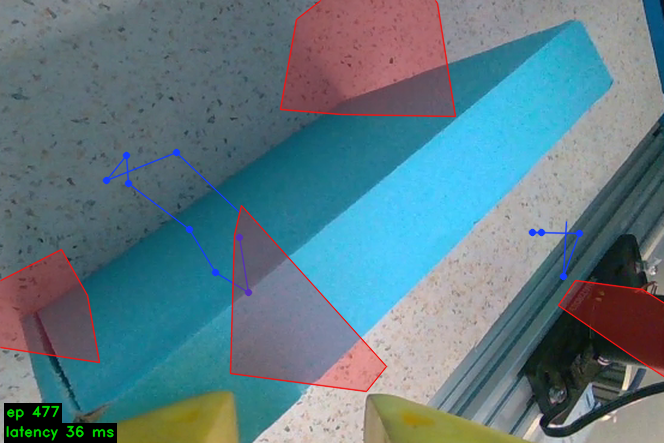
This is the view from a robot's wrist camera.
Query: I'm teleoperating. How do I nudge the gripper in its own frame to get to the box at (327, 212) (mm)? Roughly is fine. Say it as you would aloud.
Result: seven millimetres right / twenty-eight millimetres up / forty millimetres forward
